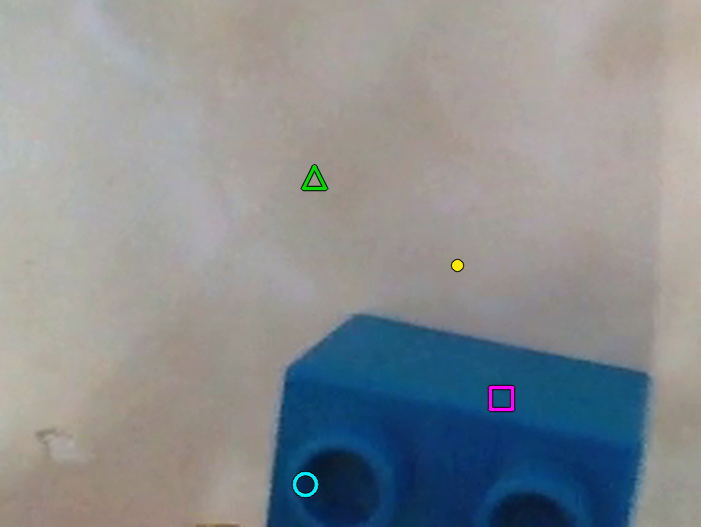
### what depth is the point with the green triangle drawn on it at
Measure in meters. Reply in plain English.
Maybe 0.101 metres.

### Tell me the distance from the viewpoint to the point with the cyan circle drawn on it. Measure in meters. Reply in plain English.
Around 0.085 metres.

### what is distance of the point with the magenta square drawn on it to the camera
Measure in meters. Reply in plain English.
That's 0.084 metres.

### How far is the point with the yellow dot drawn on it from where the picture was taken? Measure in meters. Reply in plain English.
Roughly 0.098 metres from the viewpoint.

